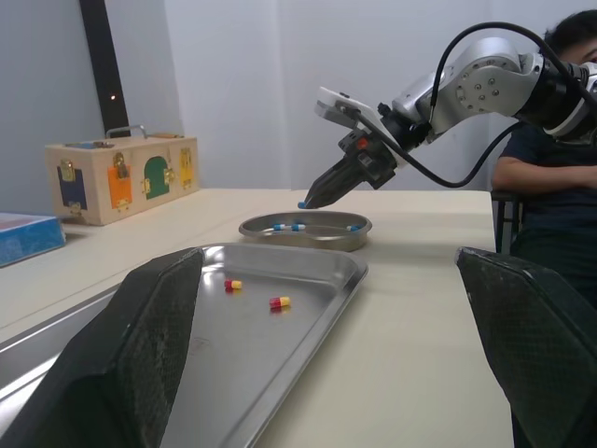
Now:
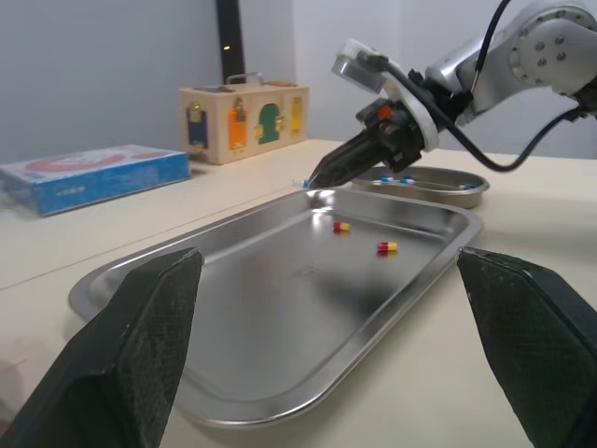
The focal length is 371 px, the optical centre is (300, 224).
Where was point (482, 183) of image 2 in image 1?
[366, 223]
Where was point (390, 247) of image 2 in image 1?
[282, 303]
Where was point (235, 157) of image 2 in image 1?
[120, 215]
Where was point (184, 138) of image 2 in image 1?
[56, 200]
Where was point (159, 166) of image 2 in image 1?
[21, 236]
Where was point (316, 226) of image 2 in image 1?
[208, 286]
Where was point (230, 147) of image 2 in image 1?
[113, 206]
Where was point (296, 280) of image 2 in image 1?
hidden
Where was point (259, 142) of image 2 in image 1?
[147, 197]
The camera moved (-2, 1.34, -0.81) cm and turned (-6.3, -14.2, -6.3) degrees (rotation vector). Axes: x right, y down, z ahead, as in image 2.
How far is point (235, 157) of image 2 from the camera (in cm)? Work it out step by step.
Match in image 1: (120, 215)
Lens distortion: small
Corrected for the turn = (120, 215) rotated by (6.3, 14.2, 6.3) degrees = (226, 163)
Disparity in x = 226 - 235 = -9 px, too small to triangulate
Depth by eye ≈ 72.5 cm
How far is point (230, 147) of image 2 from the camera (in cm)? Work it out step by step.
Match in image 1: (113, 206)
Lens distortion: small
Corrected for the turn = (113, 206) rotated by (6.3, 14.2, 6.3) degrees = (221, 154)
Disparity in x = 221 - 230 = -9 px, too small to triangulate
Depth by eye ≈ 70.8 cm
